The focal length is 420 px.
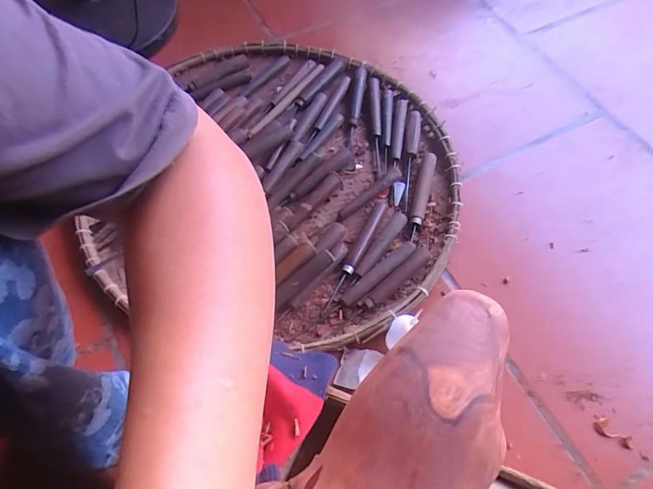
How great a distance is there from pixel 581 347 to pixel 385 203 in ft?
0.970

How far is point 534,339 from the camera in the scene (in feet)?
1.659

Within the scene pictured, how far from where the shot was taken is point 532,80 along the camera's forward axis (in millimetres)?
673

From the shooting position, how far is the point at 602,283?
1.748ft

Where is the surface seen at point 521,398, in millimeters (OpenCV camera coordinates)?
(221, 175, 475)

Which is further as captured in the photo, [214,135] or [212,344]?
[214,135]

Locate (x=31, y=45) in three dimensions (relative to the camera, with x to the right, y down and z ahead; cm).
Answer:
(-10.4, -7.0, 14.8)

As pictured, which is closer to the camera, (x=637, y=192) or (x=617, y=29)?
(x=637, y=192)

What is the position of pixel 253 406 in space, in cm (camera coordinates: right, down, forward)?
(-2.9, 6.3, 16.4)

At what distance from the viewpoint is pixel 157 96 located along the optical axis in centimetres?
18.5

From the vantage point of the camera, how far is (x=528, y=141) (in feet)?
2.177

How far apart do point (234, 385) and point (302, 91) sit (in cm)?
56.2

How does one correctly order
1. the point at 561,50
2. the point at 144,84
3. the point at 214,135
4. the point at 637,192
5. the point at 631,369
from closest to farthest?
the point at 144,84 < the point at 214,135 < the point at 631,369 < the point at 637,192 < the point at 561,50

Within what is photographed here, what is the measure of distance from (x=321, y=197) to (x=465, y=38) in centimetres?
36.7

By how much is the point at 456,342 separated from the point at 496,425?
0.140ft

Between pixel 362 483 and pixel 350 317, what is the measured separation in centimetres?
33.4

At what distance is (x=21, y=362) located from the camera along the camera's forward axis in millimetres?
189

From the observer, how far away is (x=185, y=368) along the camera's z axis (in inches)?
6.06

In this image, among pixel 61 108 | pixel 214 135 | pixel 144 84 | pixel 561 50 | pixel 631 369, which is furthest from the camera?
pixel 561 50

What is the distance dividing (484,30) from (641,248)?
0.410m

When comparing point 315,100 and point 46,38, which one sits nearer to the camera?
point 46,38

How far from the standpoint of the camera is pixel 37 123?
149mm

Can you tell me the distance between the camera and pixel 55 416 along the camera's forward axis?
237 mm
